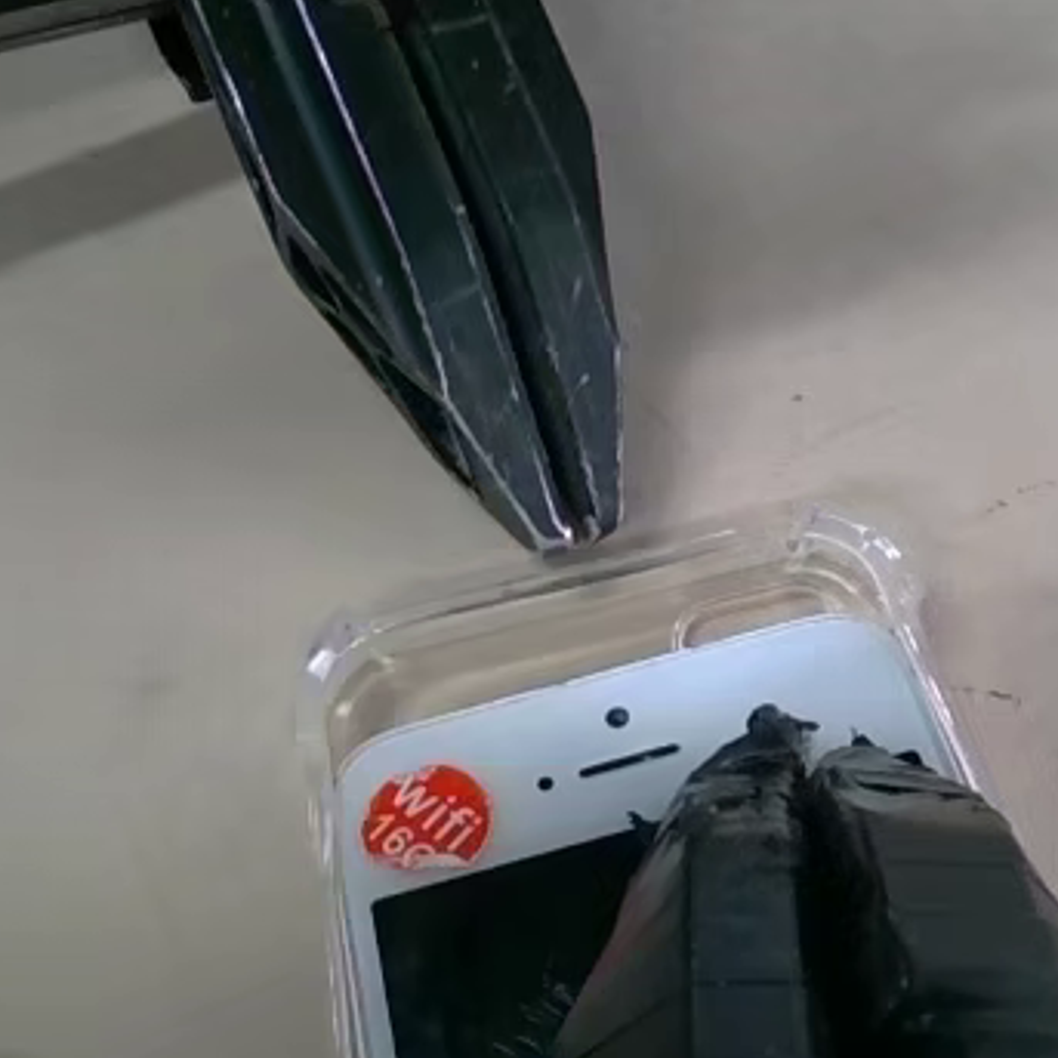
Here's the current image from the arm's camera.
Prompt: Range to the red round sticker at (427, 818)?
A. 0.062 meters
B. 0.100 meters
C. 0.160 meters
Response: B

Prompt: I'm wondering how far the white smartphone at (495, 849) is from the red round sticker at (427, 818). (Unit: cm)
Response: 0.6 centimeters

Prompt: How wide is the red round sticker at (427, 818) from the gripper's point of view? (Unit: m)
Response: 0.010 meters

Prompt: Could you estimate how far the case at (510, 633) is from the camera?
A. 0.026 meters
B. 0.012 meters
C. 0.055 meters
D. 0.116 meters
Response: D

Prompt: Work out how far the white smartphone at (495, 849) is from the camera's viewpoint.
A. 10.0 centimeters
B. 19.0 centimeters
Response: A

